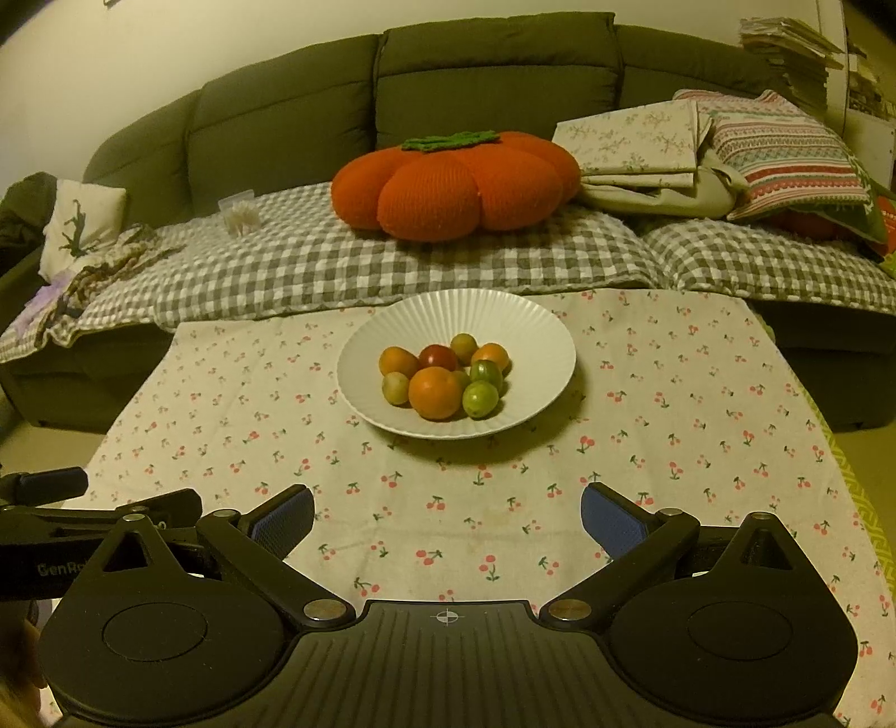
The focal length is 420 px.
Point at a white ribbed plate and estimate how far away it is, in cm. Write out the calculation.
Position in the image: (521, 336)
Edge pixels: (336, 375), (575, 353)
Size in pixels = sqrt((575 - 336)^2 + (375 - 353)^2) = 240 px
True size: about 21.0 cm
Depth = focal length * true size / size in pixels = 420 * 21.0 / 240 = 36.8 cm
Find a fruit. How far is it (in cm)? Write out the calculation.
Position in the image: (443, 378)
Edge pixels: (408, 393), (461, 393)
Size in pixels = 461 - 408 = 53 px
True size: about 4.1 cm
Depth = focal length * true size / size in pixels = 420 * 4.1 / 53 = 32.5 cm
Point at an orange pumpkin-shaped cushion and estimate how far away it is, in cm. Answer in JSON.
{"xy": [454, 180], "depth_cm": 45.6}
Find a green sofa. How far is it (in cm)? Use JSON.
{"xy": [493, 68], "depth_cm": 75.1}
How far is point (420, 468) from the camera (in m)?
0.321
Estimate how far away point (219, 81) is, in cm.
86.0
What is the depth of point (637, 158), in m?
0.547
